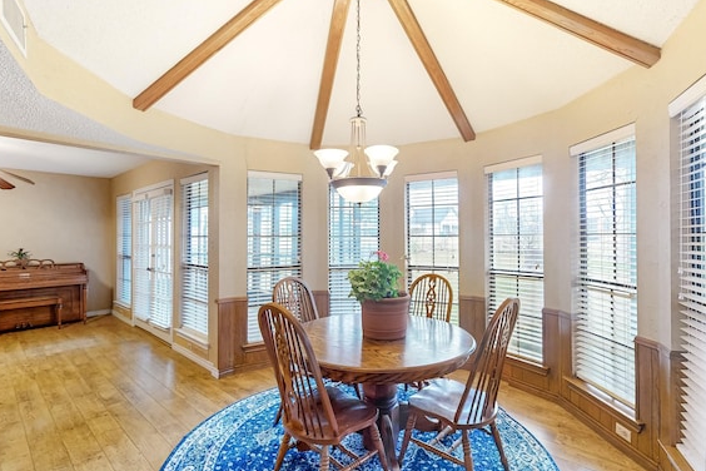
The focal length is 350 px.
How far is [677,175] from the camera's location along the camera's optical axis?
6.35 ft

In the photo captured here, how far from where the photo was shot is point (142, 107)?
3057 millimetres

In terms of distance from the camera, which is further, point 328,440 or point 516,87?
point 516,87

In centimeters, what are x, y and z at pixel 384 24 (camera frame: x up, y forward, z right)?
(174, 290, 27)

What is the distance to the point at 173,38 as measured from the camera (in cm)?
259

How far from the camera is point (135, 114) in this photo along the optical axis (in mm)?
3081

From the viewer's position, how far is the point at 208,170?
405cm

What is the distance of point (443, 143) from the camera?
3.93 meters

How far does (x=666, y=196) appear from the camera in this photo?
6.52 feet

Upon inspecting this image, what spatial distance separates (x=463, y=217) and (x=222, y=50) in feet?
9.08

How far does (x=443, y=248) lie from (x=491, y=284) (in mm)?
645

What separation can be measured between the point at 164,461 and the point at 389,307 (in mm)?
1790

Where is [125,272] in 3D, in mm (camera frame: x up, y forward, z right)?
(-658, 6470, -4045)

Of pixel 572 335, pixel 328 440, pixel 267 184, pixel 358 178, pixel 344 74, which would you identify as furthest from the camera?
pixel 267 184

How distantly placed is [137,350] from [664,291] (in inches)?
218

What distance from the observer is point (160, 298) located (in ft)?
17.2

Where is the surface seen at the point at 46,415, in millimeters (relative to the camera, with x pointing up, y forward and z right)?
(-1499, 3047, -2547)

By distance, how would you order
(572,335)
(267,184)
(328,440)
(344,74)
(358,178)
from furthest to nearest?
(267,184)
(344,74)
(572,335)
(358,178)
(328,440)

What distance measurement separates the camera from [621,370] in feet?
8.02

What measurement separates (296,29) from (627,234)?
9.73 ft

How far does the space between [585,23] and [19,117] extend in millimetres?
3766

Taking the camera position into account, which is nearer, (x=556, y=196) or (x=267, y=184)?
(x=556, y=196)

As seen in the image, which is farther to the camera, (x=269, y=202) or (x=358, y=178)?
(x=269, y=202)
